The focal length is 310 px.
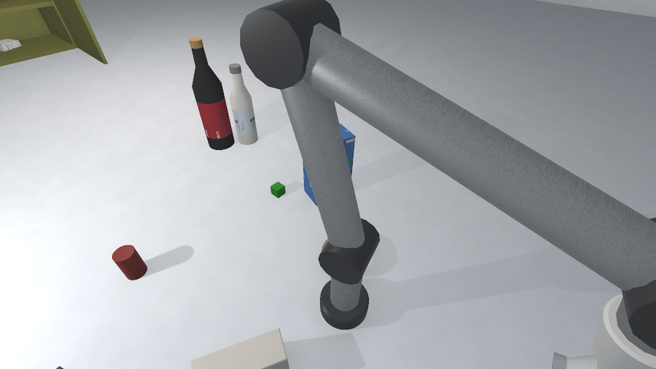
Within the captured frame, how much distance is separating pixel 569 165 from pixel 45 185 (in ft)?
4.711

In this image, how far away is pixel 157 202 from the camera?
75.0 centimetres

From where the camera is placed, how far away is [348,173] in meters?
0.359

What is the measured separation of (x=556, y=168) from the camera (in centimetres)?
21.8

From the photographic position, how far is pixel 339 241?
1.319 ft

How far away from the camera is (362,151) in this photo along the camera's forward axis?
0.924m

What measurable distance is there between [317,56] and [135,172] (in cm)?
77.7

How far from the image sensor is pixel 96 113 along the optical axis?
106.2 cm

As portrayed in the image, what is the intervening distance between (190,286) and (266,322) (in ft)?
0.555

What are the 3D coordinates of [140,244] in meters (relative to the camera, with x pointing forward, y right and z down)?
(0.657, -0.401, 0.128)

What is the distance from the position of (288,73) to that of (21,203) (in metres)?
0.860

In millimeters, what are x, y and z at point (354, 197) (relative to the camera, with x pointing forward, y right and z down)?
(382, 33, 16)

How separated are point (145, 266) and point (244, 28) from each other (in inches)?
21.14

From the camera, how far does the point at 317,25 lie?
10.33 inches

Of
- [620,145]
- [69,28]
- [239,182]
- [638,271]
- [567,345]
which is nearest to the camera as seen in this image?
[638,271]

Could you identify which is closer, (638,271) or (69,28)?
(638,271)

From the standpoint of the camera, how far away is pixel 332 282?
1.615 feet

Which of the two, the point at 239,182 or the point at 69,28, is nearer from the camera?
the point at 239,182

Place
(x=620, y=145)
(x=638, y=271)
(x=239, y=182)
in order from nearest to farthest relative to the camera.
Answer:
(x=638, y=271), (x=239, y=182), (x=620, y=145)

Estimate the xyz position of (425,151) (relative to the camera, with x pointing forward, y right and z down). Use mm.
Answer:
(244, 77, -26)

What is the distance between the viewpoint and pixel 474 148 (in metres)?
0.224

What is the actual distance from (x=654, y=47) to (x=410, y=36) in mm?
1337

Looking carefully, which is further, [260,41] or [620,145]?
[620,145]
